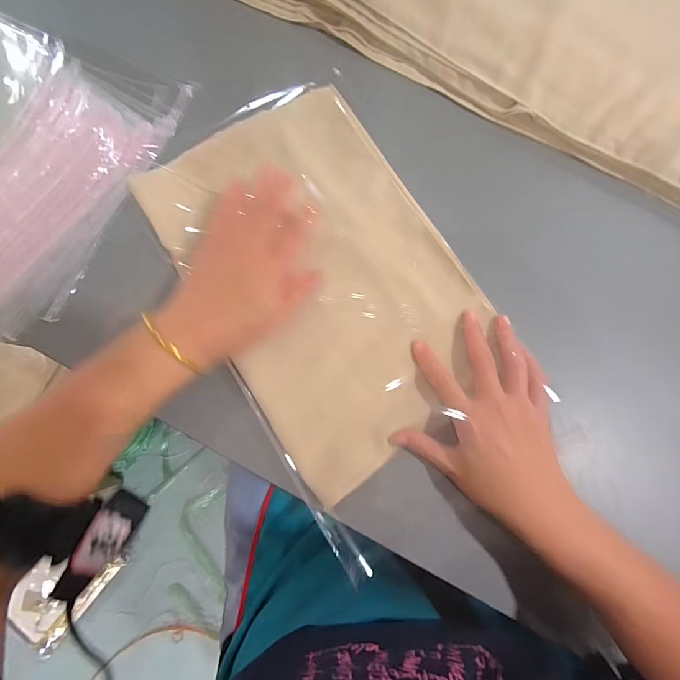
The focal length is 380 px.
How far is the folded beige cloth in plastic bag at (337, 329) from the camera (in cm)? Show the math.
Edges: (212, 133), (393, 454)
Real size ≈ 34.4 cm
Size in pixels = √((393 - 212)² + (454 - 133)²) = 369 px
Distance from the camera = focal length · real size / size in pixels = 380 · 34.4 / 369 = 35.4 cm
